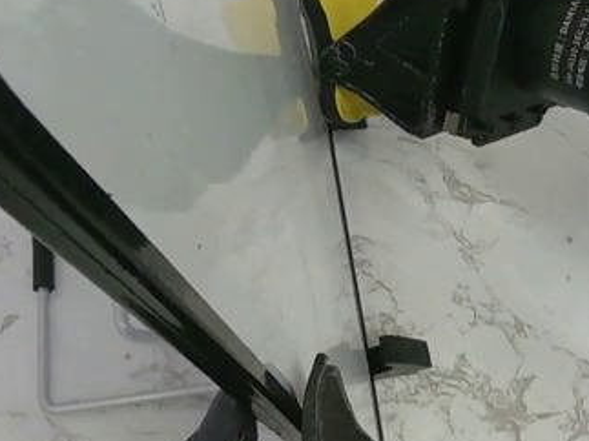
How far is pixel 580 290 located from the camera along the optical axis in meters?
0.362

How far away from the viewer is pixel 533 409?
33.0cm

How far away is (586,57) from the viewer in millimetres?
249

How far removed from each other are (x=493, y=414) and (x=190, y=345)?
0.869ft

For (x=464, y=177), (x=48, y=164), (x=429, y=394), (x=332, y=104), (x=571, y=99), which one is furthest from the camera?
(x=464, y=177)

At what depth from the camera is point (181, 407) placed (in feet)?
1.064

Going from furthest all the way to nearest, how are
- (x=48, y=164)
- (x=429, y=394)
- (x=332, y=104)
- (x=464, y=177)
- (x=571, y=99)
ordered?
(x=464, y=177)
(x=332, y=104)
(x=429, y=394)
(x=571, y=99)
(x=48, y=164)

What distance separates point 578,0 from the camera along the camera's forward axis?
0.250 metres

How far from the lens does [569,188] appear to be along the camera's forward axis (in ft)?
1.294

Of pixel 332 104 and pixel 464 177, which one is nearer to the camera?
pixel 332 104

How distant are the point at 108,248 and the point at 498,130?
24.9 cm

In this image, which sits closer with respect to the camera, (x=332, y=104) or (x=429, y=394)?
(x=429, y=394)

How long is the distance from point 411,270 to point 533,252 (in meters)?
0.066

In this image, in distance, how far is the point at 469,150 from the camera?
405 mm

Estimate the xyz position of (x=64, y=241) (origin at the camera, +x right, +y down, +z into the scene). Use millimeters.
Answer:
(-23, 2, 71)

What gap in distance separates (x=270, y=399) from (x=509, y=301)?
26.2cm

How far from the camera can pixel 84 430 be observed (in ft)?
1.039

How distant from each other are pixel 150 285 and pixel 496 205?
0.330m

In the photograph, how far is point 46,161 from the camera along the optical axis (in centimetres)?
6.5

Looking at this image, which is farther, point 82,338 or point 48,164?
point 82,338

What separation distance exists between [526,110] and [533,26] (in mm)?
48

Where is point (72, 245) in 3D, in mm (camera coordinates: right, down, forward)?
(-22, 3, 72)

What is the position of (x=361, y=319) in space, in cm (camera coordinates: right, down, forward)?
(3.3, 4.9, 35.0)
